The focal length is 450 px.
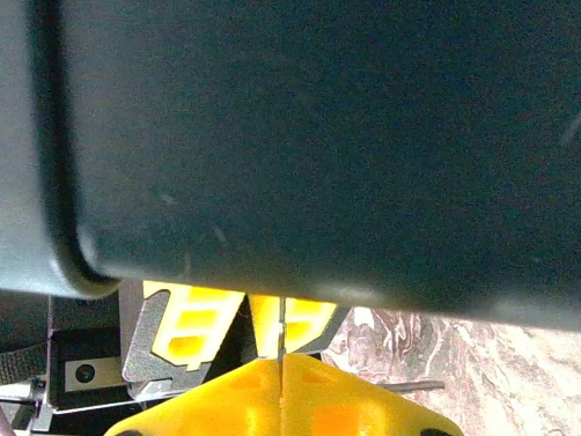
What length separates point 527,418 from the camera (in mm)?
123

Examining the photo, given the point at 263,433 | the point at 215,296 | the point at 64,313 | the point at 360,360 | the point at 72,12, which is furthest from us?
the point at 360,360

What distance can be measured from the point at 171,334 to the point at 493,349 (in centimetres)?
9.3

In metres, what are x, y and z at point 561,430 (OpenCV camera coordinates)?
(0.066, 0.052, 0.113)

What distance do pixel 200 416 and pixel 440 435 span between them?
0.118 feet

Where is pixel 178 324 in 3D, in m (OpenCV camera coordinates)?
(-0.029, 0.028, 0.117)

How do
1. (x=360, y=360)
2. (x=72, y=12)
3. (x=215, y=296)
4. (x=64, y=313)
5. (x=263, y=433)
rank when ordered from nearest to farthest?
(x=72, y=12), (x=263, y=433), (x=215, y=296), (x=64, y=313), (x=360, y=360)

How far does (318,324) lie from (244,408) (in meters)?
0.074

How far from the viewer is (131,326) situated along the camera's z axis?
0.117 m

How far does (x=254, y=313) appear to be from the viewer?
0.144 metres

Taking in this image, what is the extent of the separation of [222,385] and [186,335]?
0.156 feet

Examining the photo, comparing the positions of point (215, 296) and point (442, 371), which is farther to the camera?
point (442, 371)

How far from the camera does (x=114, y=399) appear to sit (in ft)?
0.485

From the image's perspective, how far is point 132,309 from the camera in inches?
4.63

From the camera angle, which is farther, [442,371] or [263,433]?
[442,371]

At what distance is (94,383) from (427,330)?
11.8 cm

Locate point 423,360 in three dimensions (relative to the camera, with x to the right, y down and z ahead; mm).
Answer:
(49, 53, 171)

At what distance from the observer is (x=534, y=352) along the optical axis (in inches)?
4.77

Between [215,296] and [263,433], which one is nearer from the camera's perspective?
[263,433]

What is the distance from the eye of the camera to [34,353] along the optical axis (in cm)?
19.4

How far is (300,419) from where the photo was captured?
0.219 feet

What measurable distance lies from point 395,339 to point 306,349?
5.6cm

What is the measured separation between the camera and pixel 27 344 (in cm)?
19.5
